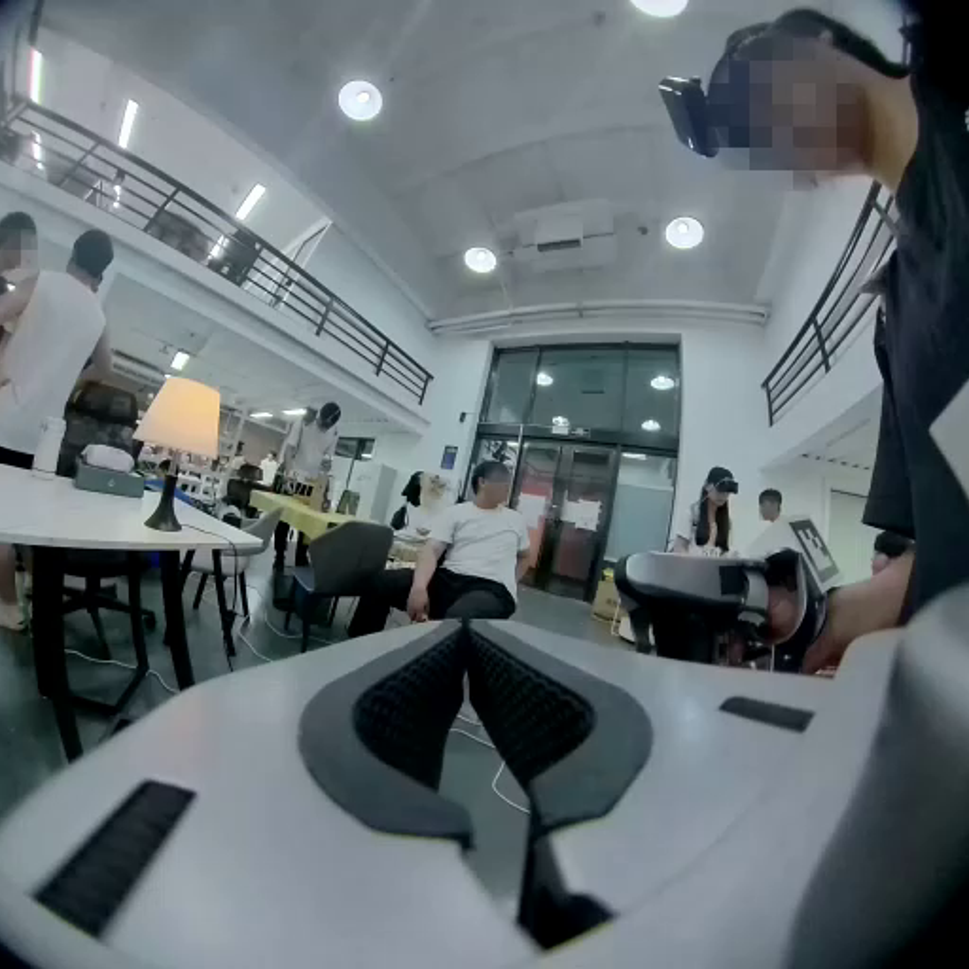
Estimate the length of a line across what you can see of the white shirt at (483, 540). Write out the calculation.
True span ≈ 48.8 cm
Edge pixels: (436, 520), (517, 556)
Apparent span = √((517 − 436)² + (556 − 520)²) = 89 px
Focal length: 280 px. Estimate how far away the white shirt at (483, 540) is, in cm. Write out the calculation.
Distance = focal length × true span / apparent span = 280 × 48.8 / 89 = 153.5 cm
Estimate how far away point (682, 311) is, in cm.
336.6
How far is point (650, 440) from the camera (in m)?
3.88
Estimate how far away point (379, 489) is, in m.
5.08
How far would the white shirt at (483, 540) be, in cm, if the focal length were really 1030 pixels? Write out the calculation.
Distance = focal length × true span / apparent span = 1030 × 48.8 / 89 = 564.8 cm
